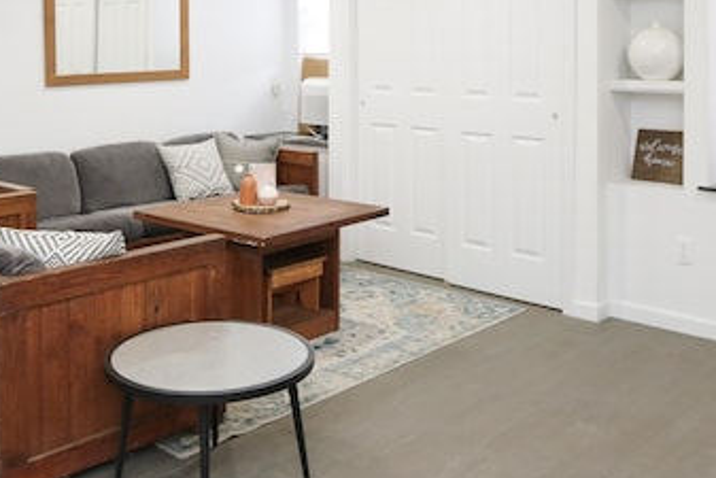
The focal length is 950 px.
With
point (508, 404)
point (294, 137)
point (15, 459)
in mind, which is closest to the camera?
point (15, 459)

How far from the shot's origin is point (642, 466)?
10.6 ft

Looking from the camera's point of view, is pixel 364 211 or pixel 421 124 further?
pixel 421 124

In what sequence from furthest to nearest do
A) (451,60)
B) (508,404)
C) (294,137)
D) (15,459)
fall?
(294,137)
(451,60)
(508,404)
(15,459)

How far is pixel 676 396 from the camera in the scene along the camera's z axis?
3826 mm

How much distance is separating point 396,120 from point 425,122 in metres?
0.23

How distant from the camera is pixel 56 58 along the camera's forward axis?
5376 millimetres

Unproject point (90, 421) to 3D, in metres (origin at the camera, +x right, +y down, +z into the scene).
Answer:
(-0.85, 0.58, 3.02)

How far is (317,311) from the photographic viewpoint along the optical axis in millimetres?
4522

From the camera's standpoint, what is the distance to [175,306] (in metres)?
3.22

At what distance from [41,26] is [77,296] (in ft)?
9.61

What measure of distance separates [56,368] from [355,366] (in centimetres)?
151

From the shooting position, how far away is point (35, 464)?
287 centimetres

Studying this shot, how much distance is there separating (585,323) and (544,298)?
0.31 meters

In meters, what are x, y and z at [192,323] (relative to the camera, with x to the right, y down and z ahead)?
(-0.55, 0.28, 3.15)

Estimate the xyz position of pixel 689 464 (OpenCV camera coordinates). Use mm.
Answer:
(1079, 729, 3235)

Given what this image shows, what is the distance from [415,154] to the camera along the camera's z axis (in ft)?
17.9

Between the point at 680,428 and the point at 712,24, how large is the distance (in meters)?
1.89

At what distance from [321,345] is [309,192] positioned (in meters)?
1.76

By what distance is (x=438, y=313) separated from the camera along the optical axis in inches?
191

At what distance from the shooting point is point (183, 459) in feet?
10.4

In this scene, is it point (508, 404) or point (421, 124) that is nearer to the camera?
point (508, 404)

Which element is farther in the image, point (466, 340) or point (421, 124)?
point (421, 124)
